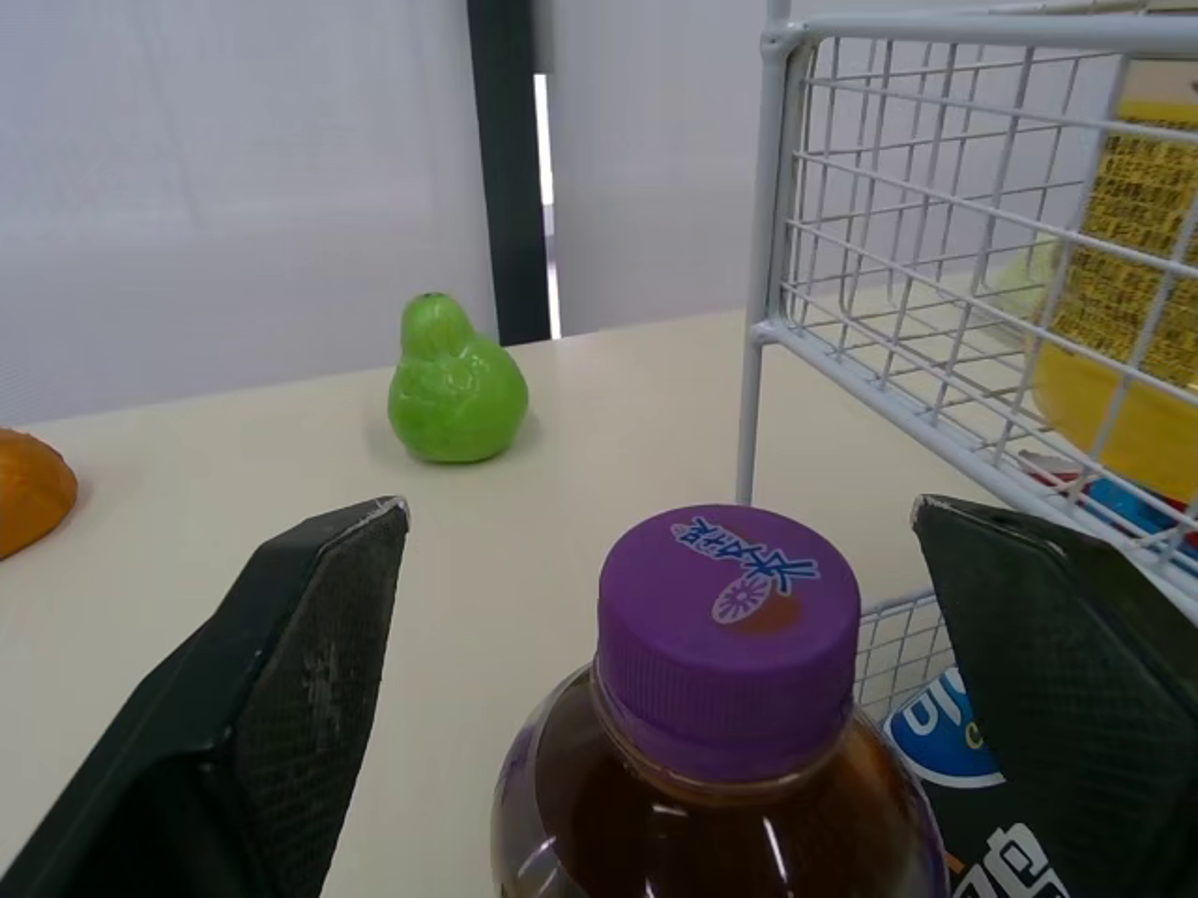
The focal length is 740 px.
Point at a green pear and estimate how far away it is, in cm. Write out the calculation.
Pixel: (459, 391)
Edge pixels: (447, 461), (471, 327)
Apparent size = sqrt((471 - 447)^2 + (461 - 327)^2) = 136 px
Real size: about 7.1 cm
Depth = focal length * real size / apparent size = 740 * 7.1 / 136 = 38.6 cm
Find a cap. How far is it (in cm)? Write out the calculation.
Pixel: (730, 607)
Edge pixels: (720, 781), (734, 505)
Apparent size = sqrt((734 - 720)^2 + (781 - 505)^2) = 276 px
Real size: about 2.9 cm
Depth = focal length * real size / apparent size = 740 * 2.9 / 276 = 7.8 cm
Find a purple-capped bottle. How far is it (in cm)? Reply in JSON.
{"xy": [704, 762], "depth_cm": 7.3}
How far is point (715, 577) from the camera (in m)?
0.075
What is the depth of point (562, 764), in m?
0.088
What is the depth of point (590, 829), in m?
0.083
